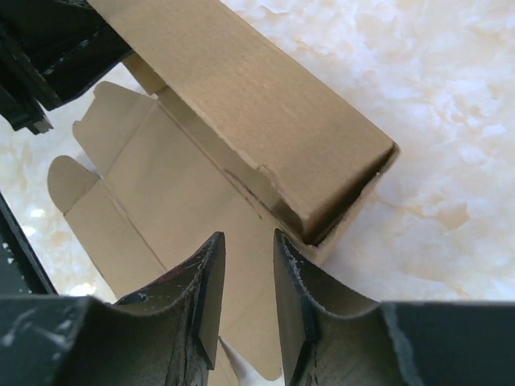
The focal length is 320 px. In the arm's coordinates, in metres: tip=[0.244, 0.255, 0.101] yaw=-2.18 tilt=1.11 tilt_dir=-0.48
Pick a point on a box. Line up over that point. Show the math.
Box: at (245, 149)
Going straight down, the gripper lands at: (280, 248)
Gap right in the image: about 0.006 m (measured parallel to the ground, though from here the point appears left of the landing spot)
Gap up in the image: about 0.031 m
Image right, in the arm's axes = (cos(yaw), sin(yaw)) = (cos(-2.18), sin(-2.18)) = (-0.572, -0.820)
Image up, in the arm's axes = (-sin(yaw), cos(yaw)) = (0.820, -0.572)
Move = gap right * image right + gap up * image up = 0.006 * (-0.572, -0.820) + 0.031 * (0.820, -0.572) = (0.022, -0.023) m
Target = tip + move = (0.244, 0.255) + (0.022, -0.023) = (0.266, 0.232) m
Length of the move = sqrt(0.022^2 + (-0.023)^2) = 0.032 m
Lined up before the move (within 0.02 m)? 0.032 >= 0.02, so no
